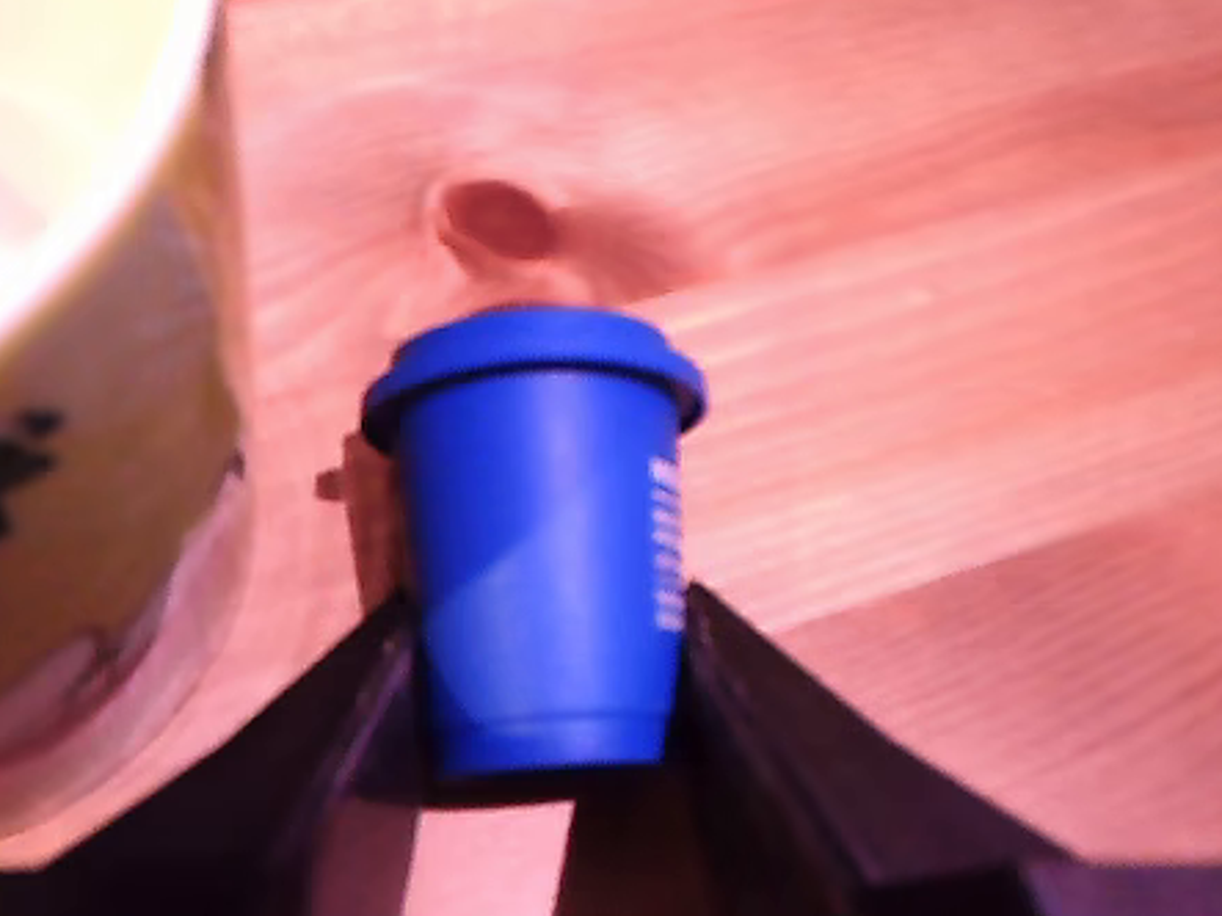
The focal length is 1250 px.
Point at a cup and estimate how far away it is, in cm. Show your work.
Pixel: (528, 423)
Edge pixels: (526, 307), (559, 769)
Apparent size = √((559 - 526)² + (769 - 307)²) = 463 px
True size ≈ 4.0 cm
Depth = focal length × true size / apparent size = 1250 × 4.0 / 463 = 10.8 cm
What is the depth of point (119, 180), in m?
0.068
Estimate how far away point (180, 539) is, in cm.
10.1
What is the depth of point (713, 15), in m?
0.195
